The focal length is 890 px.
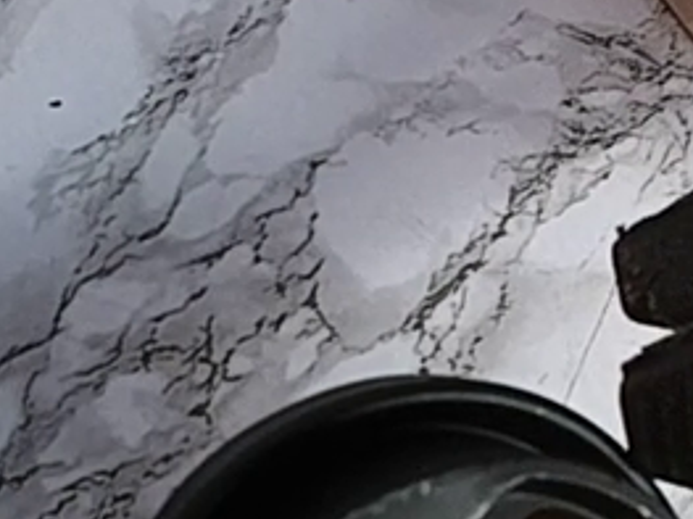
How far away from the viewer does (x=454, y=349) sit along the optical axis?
241 millimetres

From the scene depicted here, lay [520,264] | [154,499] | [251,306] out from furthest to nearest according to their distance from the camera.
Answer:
[520,264] > [251,306] > [154,499]

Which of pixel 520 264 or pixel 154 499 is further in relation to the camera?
pixel 520 264

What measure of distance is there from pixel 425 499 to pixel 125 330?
0.138 metres

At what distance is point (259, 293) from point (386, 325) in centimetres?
3.5

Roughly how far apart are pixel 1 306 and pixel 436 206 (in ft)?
0.401

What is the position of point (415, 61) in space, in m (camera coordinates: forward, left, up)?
(0.270, -0.021, 0.061)

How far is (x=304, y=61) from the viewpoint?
258mm

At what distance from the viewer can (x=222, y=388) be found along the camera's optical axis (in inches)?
8.57

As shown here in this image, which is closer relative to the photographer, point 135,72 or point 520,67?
point 135,72

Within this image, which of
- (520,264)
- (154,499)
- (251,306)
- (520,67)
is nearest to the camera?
(154,499)

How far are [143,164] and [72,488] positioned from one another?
3.41 inches

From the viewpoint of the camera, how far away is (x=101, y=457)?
20.3cm

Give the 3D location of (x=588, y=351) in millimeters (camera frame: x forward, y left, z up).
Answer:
(254, -71, -26)

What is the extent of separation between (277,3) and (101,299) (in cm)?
10.6

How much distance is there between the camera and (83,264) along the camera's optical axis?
21.8cm

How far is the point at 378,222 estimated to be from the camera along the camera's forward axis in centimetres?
24.7

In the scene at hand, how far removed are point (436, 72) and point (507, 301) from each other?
0.074 meters

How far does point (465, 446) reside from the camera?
0.333 ft

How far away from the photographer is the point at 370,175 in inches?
9.89

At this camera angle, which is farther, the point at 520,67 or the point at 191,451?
the point at 520,67

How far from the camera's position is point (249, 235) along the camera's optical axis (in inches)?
9.20

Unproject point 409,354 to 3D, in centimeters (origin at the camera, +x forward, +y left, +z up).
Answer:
(23.6, -1.7, -2.5)
